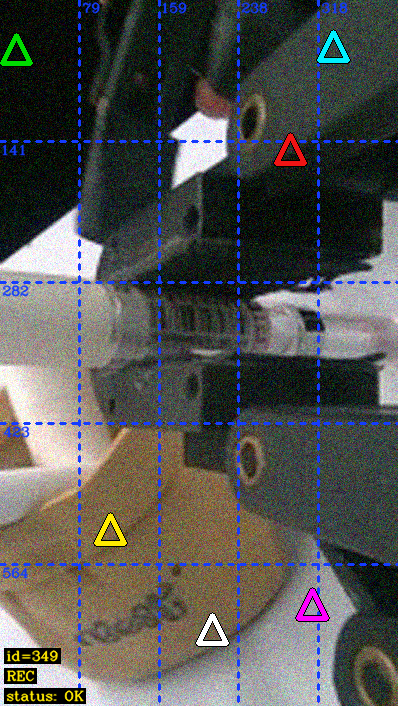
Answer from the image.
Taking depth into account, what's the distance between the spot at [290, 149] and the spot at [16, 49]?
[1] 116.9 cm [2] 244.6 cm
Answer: 1
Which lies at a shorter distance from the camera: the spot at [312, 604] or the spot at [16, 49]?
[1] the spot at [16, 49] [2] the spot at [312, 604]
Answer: 2
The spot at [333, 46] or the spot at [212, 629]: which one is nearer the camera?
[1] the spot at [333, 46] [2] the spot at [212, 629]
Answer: 1
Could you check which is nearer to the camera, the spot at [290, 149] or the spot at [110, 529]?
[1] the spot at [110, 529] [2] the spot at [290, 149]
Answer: 2
